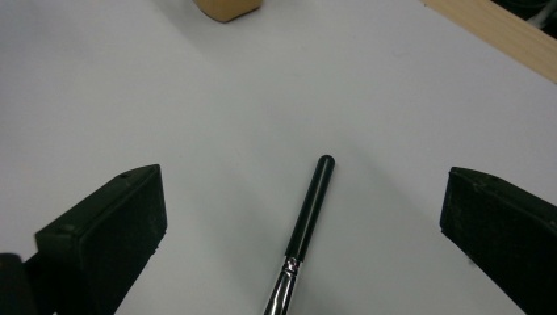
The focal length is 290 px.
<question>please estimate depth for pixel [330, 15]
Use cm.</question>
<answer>27.4cm</answer>
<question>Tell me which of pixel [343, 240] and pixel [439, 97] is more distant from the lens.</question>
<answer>pixel [439, 97]</answer>
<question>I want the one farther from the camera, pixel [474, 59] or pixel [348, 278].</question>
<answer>pixel [474, 59]</answer>
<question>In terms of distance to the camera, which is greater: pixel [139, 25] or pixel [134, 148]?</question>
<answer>pixel [139, 25]</answer>
